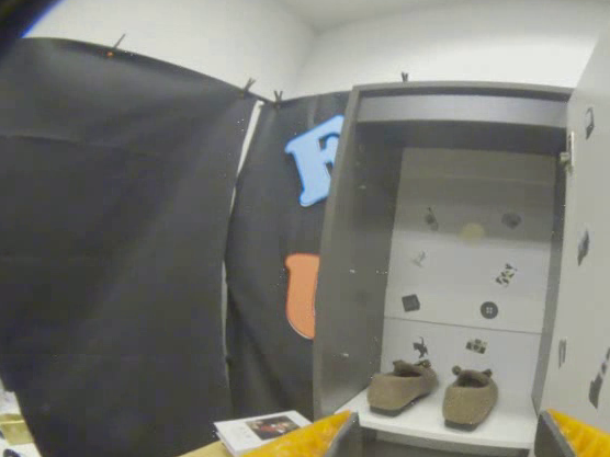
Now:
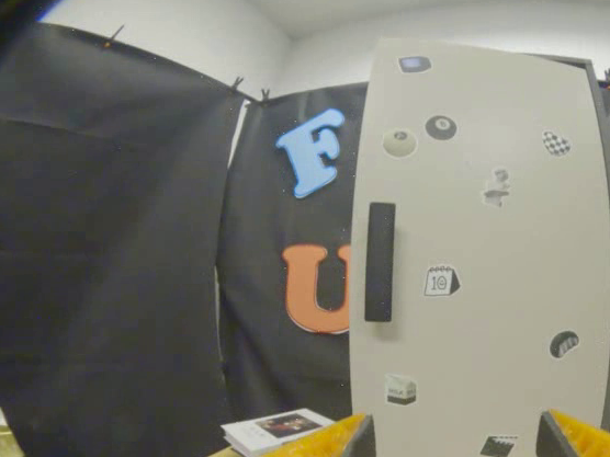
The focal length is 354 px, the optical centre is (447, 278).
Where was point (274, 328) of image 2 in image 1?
[275, 332]
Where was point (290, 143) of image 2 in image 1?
[298, 149]
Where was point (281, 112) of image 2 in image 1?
[292, 115]
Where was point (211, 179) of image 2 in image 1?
[221, 182]
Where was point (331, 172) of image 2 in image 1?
[337, 182]
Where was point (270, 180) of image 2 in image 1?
[278, 185]
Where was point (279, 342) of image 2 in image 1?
[279, 346]
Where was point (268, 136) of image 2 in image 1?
[278, 140]
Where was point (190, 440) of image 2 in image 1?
[191, 434]
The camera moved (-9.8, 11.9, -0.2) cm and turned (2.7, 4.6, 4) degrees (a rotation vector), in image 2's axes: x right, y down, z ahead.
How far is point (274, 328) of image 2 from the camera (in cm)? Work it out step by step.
In image 1: (275, 332)
Lens distortion: too large to triangulate
Depth ~ 103.5 cm
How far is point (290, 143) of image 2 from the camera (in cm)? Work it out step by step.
In image 1: (298, 149)
Lens distortion: too large to triangulate
Depth ~ 115.0 cm
